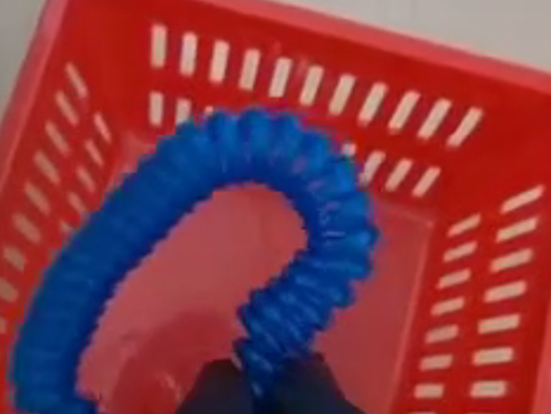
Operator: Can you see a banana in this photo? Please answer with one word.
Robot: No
Operator: So how much further back is the spot at (237, 299) than the spot at (69, 1), then (mm)?
Robot: 43 mm
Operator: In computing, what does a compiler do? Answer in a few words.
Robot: Translates source code into machine code
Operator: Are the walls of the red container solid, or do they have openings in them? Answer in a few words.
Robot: They have openings
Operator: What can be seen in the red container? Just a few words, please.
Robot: A blue ribbed tube
Operator: Compared with the red slotted plastic basket at (495, 270), is the spot at (29, 379) closer to the camera?
Robot: Yes
Operator: How far apart, point to point, are the red slotted plastic basket at (495, 270) and the spot at (237, 299) (mm)?
Robot: 62 mm
